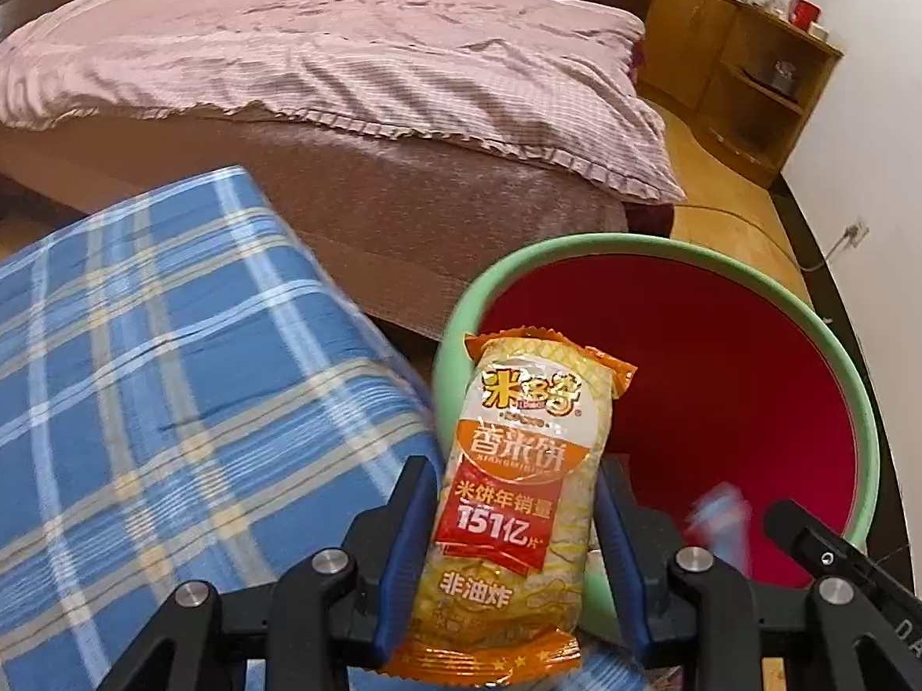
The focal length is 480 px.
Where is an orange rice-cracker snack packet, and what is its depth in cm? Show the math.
Location: (519, 503)
Edges: (439, 494), (590, 533)
Apparent size = sqrt((590 - 439)**2 + (533 - 494)**2) = 156 px
Physical size ~ 3.7 cm
Depth = focal length * physical size / apparent size = 480 * 3.7 / 156 = 11.4 cm
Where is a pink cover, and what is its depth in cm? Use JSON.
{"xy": [335, 63], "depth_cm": 61.4}
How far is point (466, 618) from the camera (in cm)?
9.1
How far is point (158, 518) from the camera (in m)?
0.143
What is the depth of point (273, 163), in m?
0.608
